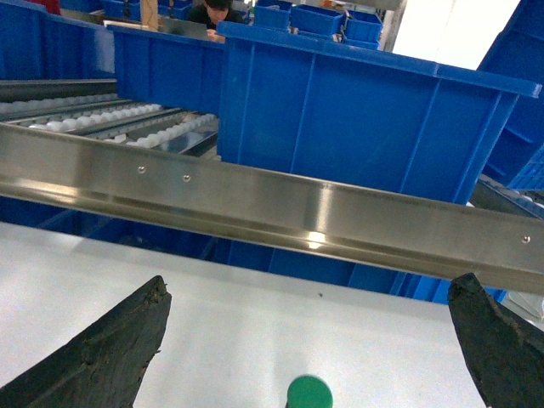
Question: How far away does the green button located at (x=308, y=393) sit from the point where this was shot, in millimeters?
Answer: 275

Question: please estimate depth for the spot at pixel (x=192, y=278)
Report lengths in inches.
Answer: 18.8

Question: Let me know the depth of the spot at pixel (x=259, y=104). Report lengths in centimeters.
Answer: 38.7

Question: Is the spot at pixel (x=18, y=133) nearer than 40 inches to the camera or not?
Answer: yes

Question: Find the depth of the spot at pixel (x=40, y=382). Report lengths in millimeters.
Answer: 62

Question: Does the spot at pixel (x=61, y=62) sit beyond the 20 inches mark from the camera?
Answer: yes

